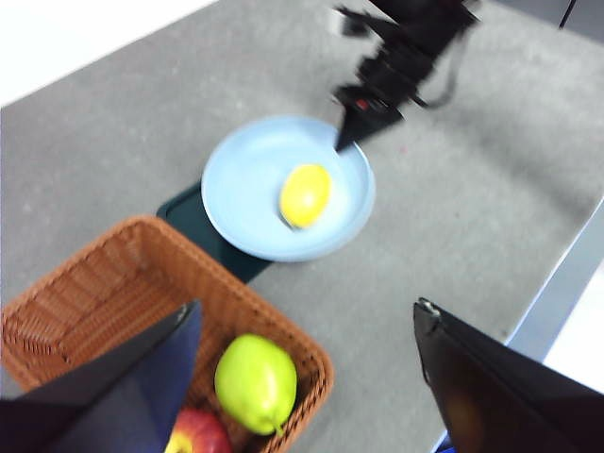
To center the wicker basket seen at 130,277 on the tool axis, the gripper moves 20.7cm to the left and 15.9cm down.
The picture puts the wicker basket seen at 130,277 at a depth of 49.9cm.
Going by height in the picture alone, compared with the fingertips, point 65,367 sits lower.
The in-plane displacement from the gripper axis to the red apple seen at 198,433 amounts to 8.7cm to the left and 20.1cm down.
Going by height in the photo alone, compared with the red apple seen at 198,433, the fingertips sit higher.
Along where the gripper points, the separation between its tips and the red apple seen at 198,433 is 14.7cm.
